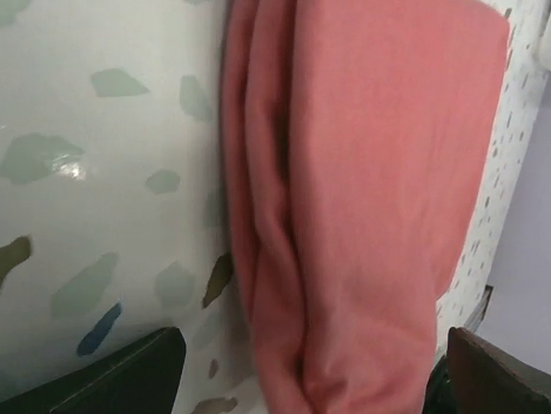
The Euclidean distance from the gripper fingertips to the pink cloth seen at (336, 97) is 7.7 cm.
